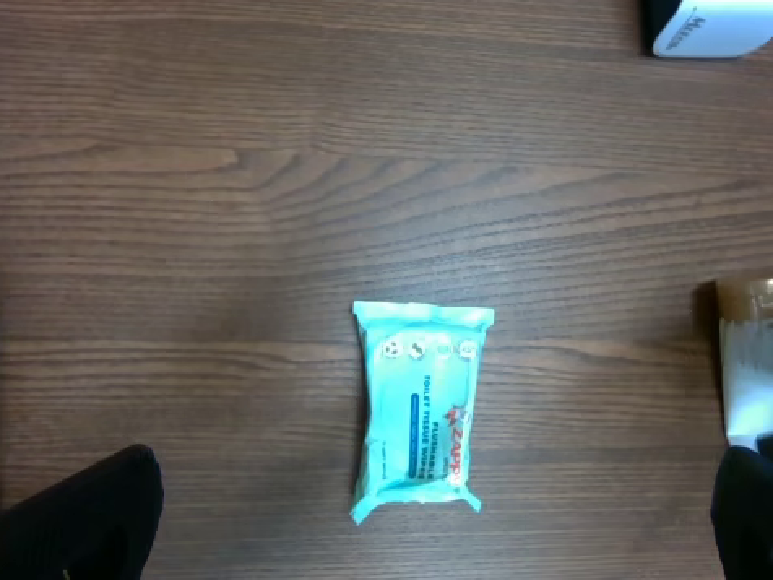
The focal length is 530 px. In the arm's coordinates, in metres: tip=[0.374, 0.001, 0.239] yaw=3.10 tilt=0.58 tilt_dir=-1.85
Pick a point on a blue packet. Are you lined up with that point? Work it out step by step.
Blue packet: pixel (419, 337)
Where the gripper would land: (368, 386)
Offset right in the picture ≈ 0.030 m
Offset up in the picture ≈ 0.029 m
Picture right, in the arm's axes = (cos(yaw), sin(yaw)) = (cos(3.10), sin(3.10)) = (-0.999, 0.042)
Picture up, in the arm's axes = (-sin(yaw), cos(yaw)) = (-0.042, -0.999)
Move = offset right * picture right + offset up * picture up = 0.030 * (-0.999, 0.042) + 0.029 * (-0.042, -0.999) = (-0.031, -0.028) m
Target = tip + move = (0.374, 0.001) + (-0.031, -0.028) = (0.343, -0.027) m
Distance to move = sqrt((-0.031)^2 + (-0.028)^2) = 0.042 m
Lined up (within 0.02 m)? 0.042 >= 0.02, so no
